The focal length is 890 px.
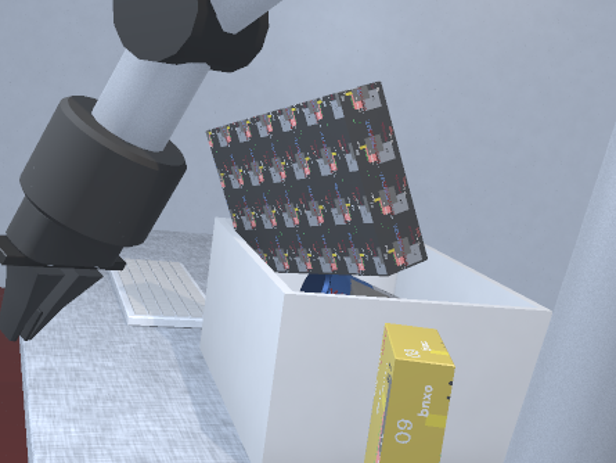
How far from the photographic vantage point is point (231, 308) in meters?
0.964

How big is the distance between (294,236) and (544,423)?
0.649 meters

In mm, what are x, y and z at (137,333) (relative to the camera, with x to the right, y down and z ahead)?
(-222, 133, 1170)

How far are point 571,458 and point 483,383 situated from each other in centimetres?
50.4

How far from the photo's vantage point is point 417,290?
1114 millimetres

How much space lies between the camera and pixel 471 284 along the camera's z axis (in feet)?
3.185

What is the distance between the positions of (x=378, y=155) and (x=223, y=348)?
0.300m

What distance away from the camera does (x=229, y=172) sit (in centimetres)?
105.1

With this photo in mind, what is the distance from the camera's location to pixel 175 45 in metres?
0.426

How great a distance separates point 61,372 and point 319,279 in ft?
0.987

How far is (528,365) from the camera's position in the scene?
829mm

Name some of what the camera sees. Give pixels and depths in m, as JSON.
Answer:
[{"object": "keyboard", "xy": [158, 294], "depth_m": 1.315}, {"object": "box", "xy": [321, 186], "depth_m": 0.886}]

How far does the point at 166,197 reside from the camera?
18.63 inches

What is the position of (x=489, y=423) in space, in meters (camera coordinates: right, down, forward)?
(0.171, 0.180, 0.830)

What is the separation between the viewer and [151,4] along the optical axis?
1.416 feet
